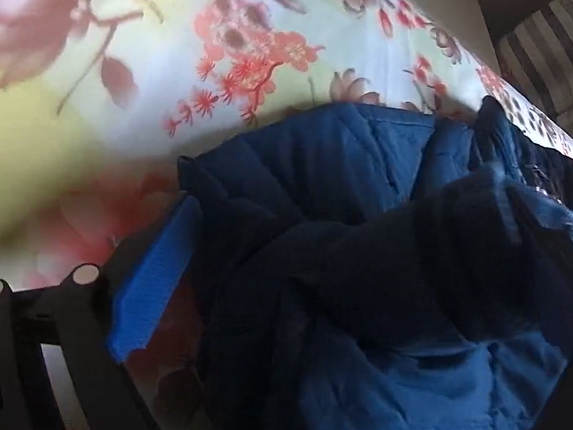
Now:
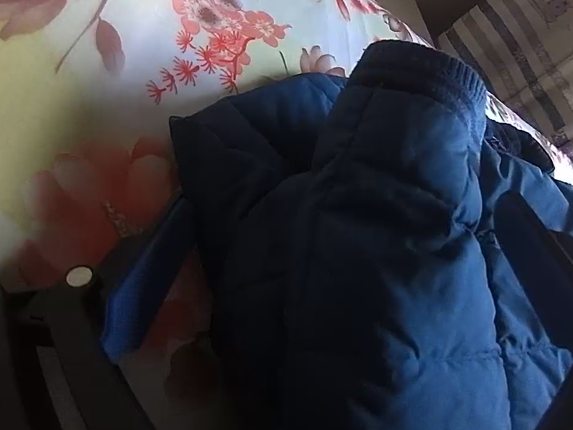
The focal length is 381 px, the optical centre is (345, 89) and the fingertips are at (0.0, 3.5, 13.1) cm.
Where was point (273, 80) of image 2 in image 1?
[298, 110]
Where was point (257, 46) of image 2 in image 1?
[284, 72]
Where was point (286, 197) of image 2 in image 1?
[289, 246]
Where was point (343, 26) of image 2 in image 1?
[384, 44]
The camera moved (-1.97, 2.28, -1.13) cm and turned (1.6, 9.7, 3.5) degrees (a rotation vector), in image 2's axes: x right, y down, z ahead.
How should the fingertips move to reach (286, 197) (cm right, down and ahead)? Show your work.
Same point in image 1: (289, 246)
Lens distortion: too large to triangulate
Depth by eye ≈ 11.4 cm
Right of the camera = (x - centre x) * depth / focal length = (286 - 345) * 11.4 / 381 = -1.8 cm
Down from the camera = (y - centre y) * depth / focal length = (197 - 89) * 11.4 / 381 = 3.2 cm
From the fingertips = (right, down, depth) - fingertips = (-1.8, 3.2, 11.4) - (0.0, 3.5, 13.1) = (-1.8, -0.3, -1.7) cm
If I closed now, would that point be between the fingertips? yes
